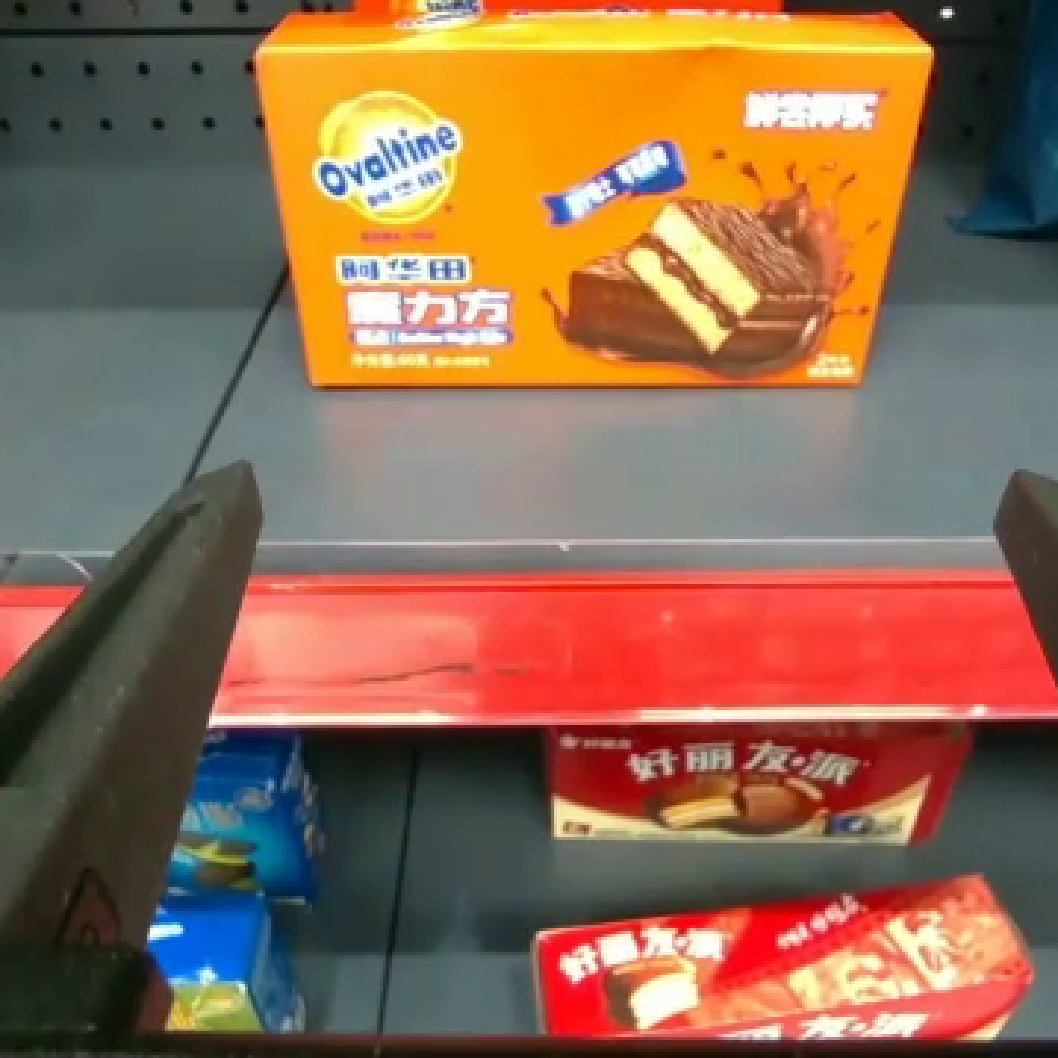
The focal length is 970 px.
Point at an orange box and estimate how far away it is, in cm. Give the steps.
Location: (593, 187)
Edge pixels: (281, 198), (900, 198)
Apparent size = 900 − 281 = 619 px
Physical size ≈ 18.2 cm
Depth = focal length × physical size ÷ apparent size = 970 × 18.2 ÷ 619 = 28.5 cm
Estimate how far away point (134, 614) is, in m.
0.096
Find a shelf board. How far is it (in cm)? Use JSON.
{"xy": [1027, 835], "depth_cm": 65.3}
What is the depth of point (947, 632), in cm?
25.1
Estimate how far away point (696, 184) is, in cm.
28.1
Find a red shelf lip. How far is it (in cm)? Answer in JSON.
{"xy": [593, 646], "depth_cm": 25.2}
